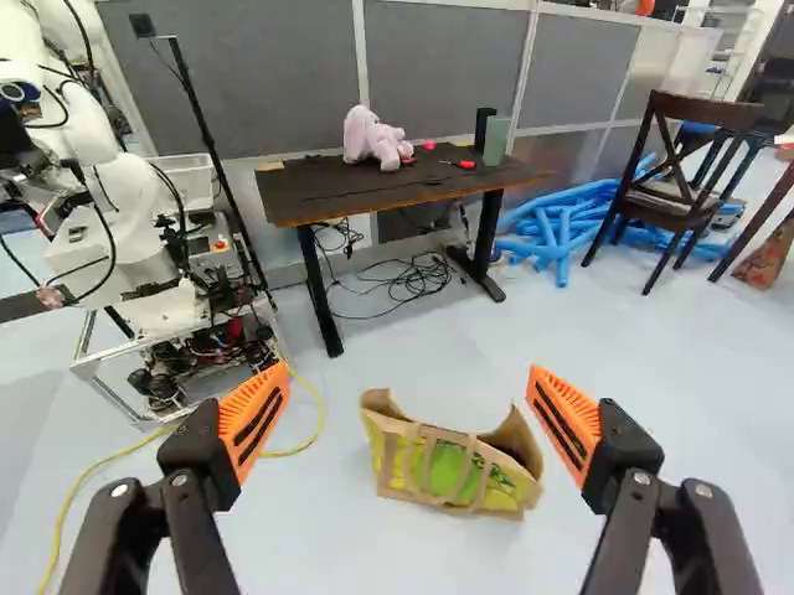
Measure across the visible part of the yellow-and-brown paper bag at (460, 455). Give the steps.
Actual size ≈ 43.9 cm
Edge pixels: (369, 445), (540, 465)
Size in pixels = √((540 − 369)² + (465 − 445)²) = 172 px
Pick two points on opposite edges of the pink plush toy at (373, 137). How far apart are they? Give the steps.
Actual size ≈ 24.7 cm
Edge pixels: (344, 130), (411, 146)
Size in pixels = √((411 − 344)² + (146 − 130)²) = 69 px
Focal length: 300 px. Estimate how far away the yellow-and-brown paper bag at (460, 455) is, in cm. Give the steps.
Distance from the camera = focal length × actual size ÷ size in pixels = 300 × 43.9 ÷ 172 = 76.6 cm
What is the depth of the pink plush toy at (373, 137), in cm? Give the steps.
Distance from the camera = focal length × actual size ÷ size in pixels = 300 × 24.7 ÷ 69 = 107.4 cm
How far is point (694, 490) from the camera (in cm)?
9.9
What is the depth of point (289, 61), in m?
0.971
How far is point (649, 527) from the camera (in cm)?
8.9
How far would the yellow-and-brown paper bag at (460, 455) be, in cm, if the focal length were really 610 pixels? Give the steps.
Distance from the camera = focal length × actual size ÷ size in pixels = 610 × 43.9 ÷ 172 = 155.7 cm
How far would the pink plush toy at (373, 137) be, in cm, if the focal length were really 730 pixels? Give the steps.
Distance from the camera = focal length × actual size ÷ size in pixels = 730 × 24.7 ÷ 69 = 261.3 cm
